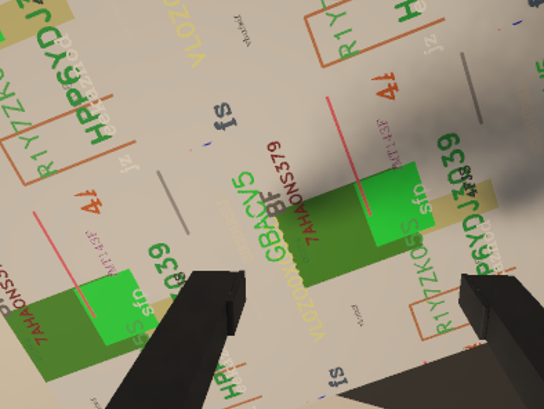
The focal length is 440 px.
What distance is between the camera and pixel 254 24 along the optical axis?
15.9cm

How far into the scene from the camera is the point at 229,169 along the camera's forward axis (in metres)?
0.175

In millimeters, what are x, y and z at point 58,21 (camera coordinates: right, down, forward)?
(-75, -65, 165)

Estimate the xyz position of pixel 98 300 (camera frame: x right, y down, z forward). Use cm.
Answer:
(-7.1, 4.0, 19.5)

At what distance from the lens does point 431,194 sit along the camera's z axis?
0.172 metres

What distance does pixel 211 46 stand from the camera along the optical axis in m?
0.163

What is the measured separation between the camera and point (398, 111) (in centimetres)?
16.4

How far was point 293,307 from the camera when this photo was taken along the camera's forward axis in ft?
0.624

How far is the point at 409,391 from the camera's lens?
0.199 meters

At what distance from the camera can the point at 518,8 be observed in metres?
0.150

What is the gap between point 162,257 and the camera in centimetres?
18.8
